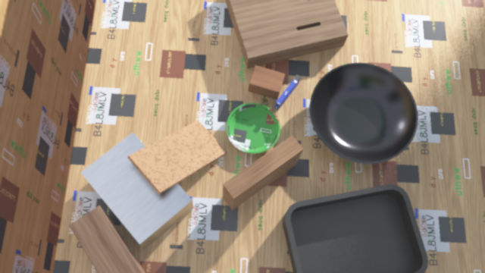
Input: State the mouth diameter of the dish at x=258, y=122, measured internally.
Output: 8 cm
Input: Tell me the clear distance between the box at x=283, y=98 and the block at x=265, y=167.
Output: 7 cm
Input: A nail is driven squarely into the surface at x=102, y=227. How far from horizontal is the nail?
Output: 90 deg
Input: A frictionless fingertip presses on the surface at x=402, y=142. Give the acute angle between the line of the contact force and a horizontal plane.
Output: 38 deg
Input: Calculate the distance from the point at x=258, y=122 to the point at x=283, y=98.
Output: 5 cm
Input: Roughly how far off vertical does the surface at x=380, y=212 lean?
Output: 90 deg
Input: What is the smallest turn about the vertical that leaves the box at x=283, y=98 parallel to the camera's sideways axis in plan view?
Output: 54 deg
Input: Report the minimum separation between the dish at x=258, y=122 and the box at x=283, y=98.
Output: 1 cm
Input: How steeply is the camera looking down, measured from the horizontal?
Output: 70 deg
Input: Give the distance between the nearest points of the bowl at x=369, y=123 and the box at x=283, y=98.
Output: 3 cm
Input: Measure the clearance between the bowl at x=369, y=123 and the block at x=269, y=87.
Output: 5 cm
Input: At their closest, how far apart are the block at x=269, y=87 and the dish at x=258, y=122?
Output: 2 cm
